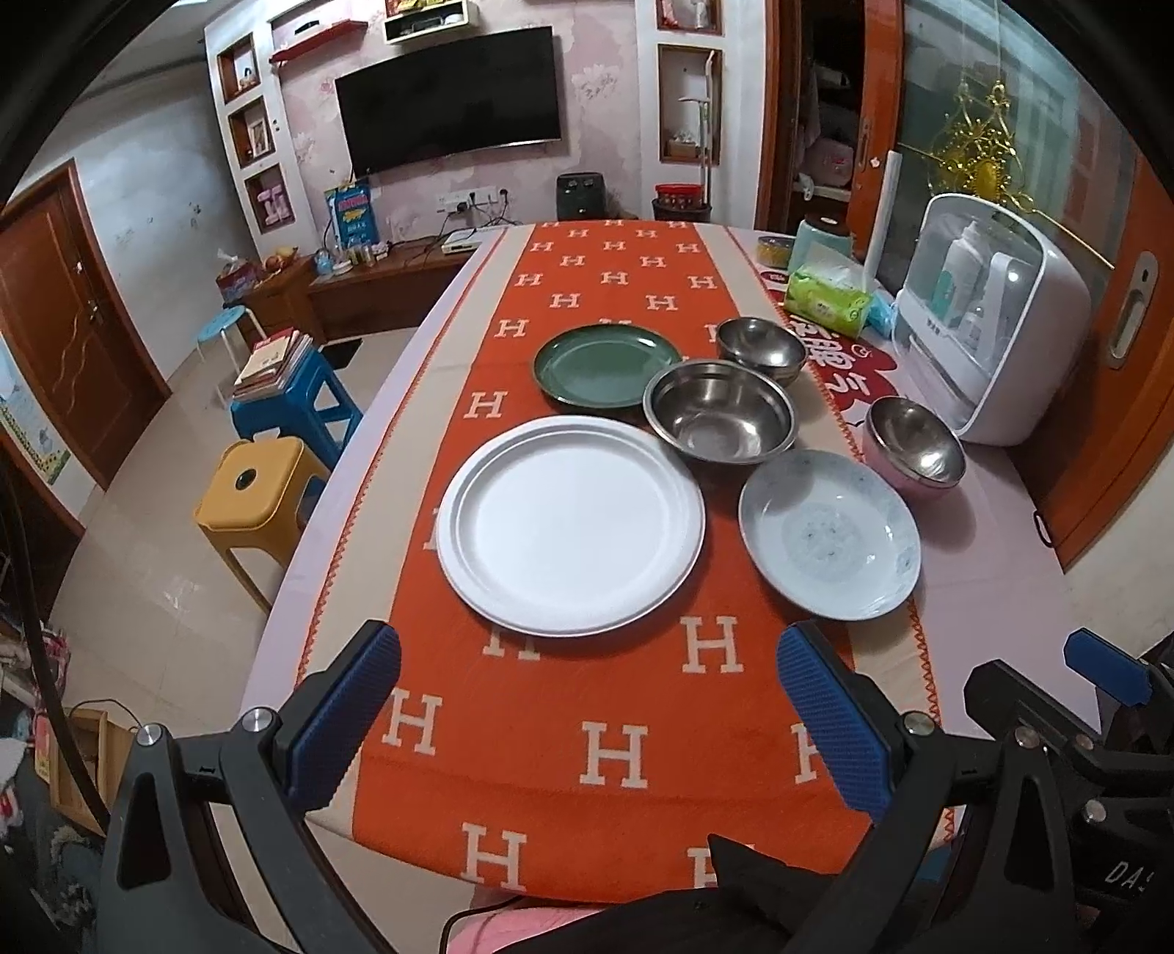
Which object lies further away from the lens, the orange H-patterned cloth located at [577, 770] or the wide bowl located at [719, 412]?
the wide bowl
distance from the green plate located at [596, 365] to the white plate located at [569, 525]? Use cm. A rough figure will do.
roughly 23 cm
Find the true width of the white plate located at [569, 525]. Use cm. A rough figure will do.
roughly 23 cm
